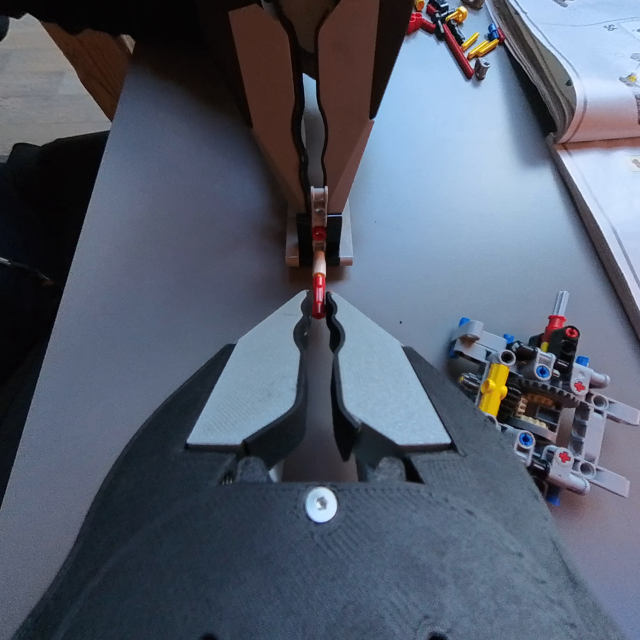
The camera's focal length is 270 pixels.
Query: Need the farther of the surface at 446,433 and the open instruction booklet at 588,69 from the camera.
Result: The open instruction booklet at 588,69, I'd say.
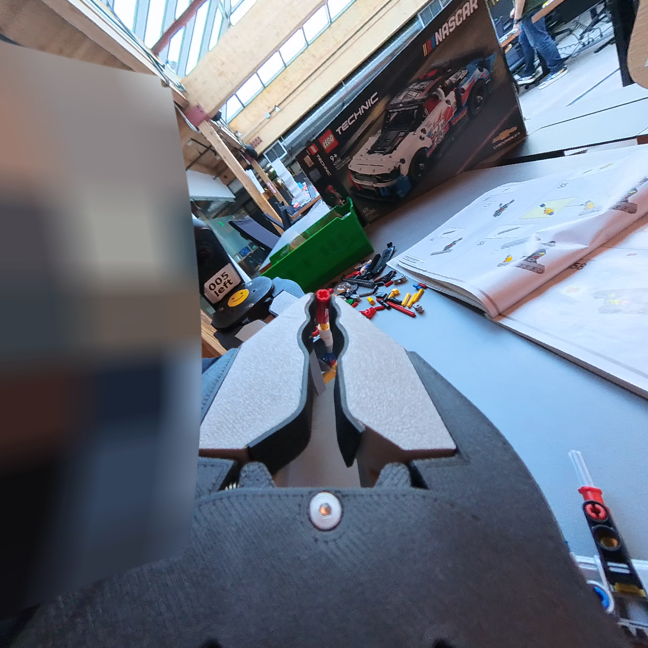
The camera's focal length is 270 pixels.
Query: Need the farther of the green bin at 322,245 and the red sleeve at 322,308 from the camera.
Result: The green bin, I'd say.
